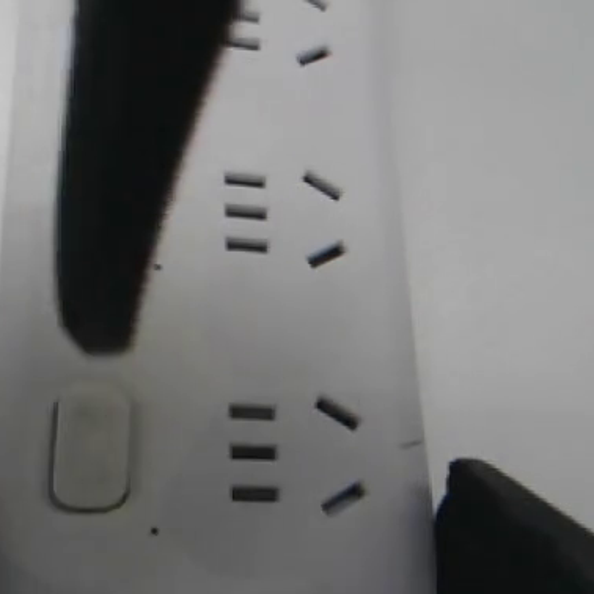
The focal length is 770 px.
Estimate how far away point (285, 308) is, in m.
0.129
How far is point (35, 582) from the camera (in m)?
0.111
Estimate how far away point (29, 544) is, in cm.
11.2
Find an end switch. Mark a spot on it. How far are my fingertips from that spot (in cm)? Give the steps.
Where the fingertips would meet: at (215, 548), depth ≈ 12.0 cm
End switch: at (90, 453), depth ≈ 11.6 cm
Ahead = object depth − fingertip depth = 11.6 − 12.0 = -0.4 cm
Right of the fingertips ≈ -1.9 cm
Down from the fingertips ≈ -1.5 cm
Straight-line distance = √(ahead² + right² + down²) = √((-0.4)² + (-1.9)² + (-1.5)²) = 2.5 cm
